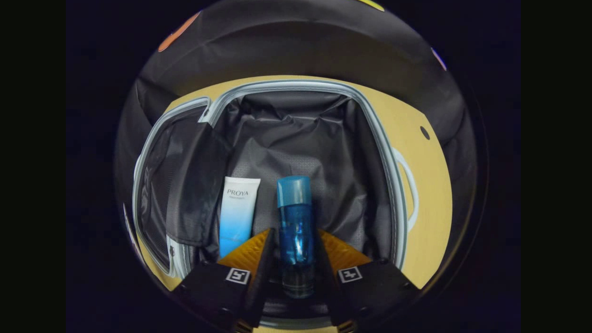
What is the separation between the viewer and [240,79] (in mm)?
415

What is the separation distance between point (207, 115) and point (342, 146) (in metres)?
0.203

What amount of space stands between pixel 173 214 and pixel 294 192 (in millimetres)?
121

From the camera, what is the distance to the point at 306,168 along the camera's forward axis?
0.210 m

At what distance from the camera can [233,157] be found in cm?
21.8

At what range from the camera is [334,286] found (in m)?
0.051

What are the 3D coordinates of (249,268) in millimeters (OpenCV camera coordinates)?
(-28, 69, 71)

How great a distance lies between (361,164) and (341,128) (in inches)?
3.36

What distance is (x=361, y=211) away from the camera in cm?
16.9

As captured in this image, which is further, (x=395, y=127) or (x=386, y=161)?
(x=395, y=127)

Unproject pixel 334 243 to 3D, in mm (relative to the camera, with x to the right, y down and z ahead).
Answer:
(31, 68, 105)

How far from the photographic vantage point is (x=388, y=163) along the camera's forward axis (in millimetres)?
141

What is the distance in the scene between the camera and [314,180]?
20.3 cm

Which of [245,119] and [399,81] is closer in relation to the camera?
[245,119]

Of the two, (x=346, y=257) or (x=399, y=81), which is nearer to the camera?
(x=346, y=257)

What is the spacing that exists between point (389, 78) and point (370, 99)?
202mm

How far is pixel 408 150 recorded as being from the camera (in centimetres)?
28.1

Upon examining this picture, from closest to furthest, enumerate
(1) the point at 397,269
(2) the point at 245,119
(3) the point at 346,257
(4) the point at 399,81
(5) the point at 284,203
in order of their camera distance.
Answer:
(1) the point at 397,269
(3) the point at 346,257
(5) the point at 284,203
(2) the point at 245,119
(4) the point at 399,81

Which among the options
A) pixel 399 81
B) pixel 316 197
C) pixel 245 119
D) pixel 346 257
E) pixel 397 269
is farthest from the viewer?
pixel 399 81

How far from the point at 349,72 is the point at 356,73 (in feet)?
0.085

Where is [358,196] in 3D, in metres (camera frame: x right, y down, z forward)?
(0.079, 0.041, 0.179)

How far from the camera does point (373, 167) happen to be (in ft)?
0.537

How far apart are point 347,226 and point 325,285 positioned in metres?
0.119
